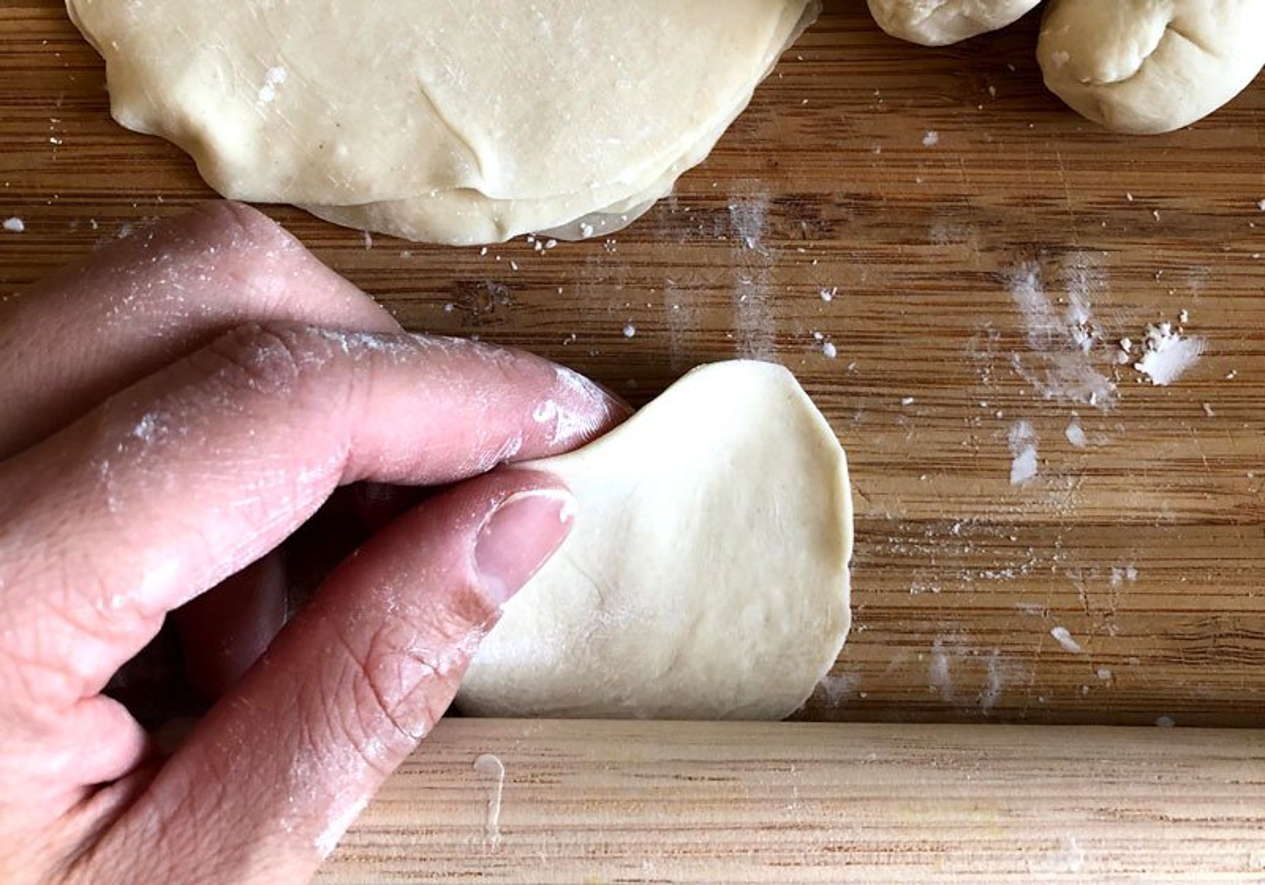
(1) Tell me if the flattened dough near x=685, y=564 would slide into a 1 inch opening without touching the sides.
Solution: no
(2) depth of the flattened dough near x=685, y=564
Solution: around 9.3 inches
